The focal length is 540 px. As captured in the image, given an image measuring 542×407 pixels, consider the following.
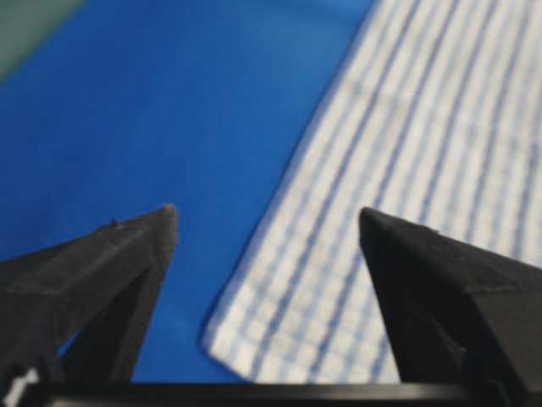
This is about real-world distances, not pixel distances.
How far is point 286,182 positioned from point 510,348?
252 millimetres

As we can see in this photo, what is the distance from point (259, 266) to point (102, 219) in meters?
0.10

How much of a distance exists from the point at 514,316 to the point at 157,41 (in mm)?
355

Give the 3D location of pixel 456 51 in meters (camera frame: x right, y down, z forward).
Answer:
(0.145, -0.110, 0.398)

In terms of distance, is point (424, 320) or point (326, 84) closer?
point (424, 320)

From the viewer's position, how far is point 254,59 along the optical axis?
1.281 ft

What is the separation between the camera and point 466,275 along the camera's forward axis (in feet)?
0.33

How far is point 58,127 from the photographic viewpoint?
0.35 m

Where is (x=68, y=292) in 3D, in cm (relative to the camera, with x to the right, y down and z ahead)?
(-3.5, 1.6, 9.6)

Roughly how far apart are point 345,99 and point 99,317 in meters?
0.28

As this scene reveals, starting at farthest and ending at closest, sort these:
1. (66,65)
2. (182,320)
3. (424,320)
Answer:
(66,65) > (182,320) > (424,320)

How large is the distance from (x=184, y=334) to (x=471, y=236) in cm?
17.6

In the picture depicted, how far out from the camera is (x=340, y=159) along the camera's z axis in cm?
34.5

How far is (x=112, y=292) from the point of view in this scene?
0.12 meters

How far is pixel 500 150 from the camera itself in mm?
349

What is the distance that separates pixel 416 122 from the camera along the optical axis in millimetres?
360

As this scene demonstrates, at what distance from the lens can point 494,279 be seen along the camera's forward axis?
0.10 m

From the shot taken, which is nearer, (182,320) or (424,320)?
(424,320)

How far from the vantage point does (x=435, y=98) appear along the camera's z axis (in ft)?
1.22

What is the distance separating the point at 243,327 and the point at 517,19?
325 mm

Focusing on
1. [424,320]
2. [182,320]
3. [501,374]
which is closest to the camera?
[501,374]

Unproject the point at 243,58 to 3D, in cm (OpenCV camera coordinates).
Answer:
(-1.3, -10.3, 39.1)
